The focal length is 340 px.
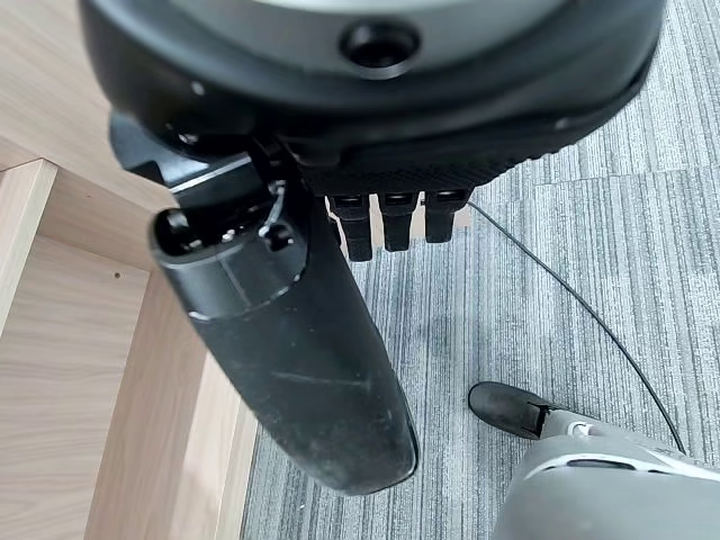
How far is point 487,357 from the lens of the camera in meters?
0.564

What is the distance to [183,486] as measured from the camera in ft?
1.958

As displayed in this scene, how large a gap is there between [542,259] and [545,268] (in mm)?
17

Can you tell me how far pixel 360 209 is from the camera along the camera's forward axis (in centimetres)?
11.5

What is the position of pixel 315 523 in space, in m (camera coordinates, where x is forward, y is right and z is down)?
(0.583, -0.075, 0.416)

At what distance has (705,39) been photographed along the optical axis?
57.5 cm

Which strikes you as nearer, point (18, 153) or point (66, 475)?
point (18, 153)

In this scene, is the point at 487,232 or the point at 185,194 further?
the point at 487,232

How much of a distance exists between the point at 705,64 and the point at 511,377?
2.067 feet

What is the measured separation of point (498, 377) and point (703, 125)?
1.730ft

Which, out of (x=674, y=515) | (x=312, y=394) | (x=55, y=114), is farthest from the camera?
(x=55, y=114)

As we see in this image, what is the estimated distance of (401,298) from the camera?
64.1cm

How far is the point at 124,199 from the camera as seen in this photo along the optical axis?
426 millimetres

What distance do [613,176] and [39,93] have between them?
2.472 feet

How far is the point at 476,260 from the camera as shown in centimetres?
61.1

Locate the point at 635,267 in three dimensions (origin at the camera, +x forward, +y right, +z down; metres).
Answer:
(0.528, 0.428, -0.021)

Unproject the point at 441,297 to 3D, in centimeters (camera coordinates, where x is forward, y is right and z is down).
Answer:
(61.5, 14.9, 3.0)

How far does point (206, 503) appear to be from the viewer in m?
0.579

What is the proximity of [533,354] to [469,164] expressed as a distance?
0.564m

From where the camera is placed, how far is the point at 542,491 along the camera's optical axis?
0.202 metres

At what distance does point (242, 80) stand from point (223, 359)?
4.4 cm

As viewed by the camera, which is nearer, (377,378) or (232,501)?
(377,378)

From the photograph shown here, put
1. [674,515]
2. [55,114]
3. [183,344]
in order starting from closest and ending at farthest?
1. [674,515]
2. [55,114]
3. [183,344]
